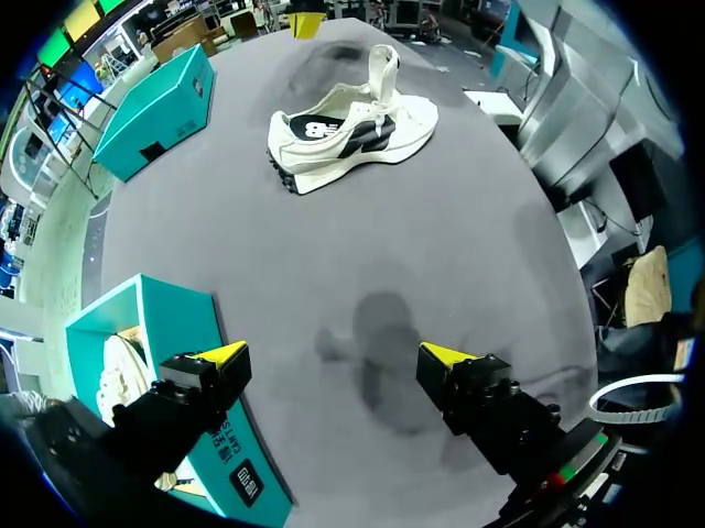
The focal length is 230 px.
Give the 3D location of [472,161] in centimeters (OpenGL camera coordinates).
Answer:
(22.5, 18.1, -34.0)

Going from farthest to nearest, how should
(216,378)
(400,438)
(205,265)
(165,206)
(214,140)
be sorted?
(214,140) → (165,206) → (205,265) → (400,438) → (216,378)

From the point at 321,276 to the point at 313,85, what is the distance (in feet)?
1.45

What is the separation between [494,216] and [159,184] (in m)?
0.66

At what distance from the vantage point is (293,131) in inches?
10.23

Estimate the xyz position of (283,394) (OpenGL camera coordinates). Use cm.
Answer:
(-8.0, -17.1, -26.3)

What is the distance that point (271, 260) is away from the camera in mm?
311

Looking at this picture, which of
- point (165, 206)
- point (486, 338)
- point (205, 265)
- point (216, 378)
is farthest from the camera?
point (165, 206)

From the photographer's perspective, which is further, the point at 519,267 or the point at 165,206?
the point at 165,206

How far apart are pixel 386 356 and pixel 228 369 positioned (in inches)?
9.08

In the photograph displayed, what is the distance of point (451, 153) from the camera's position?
34.4 cm

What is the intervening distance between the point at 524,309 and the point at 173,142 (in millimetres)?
777

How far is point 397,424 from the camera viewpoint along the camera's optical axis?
0.804 ft

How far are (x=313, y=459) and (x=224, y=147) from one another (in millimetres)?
554

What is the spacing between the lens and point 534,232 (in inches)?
11.81

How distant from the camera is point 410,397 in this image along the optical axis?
0.25 metres

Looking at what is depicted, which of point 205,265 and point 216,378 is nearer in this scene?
point 216,378

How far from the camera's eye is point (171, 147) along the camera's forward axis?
15.59 inches

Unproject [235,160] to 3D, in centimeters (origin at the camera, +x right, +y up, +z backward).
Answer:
(-20.1, 19.0, -36.4)

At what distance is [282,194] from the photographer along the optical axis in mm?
337

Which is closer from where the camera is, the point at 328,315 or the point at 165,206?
the point at 328,315

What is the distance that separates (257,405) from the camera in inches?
10.19

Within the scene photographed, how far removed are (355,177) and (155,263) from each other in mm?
382
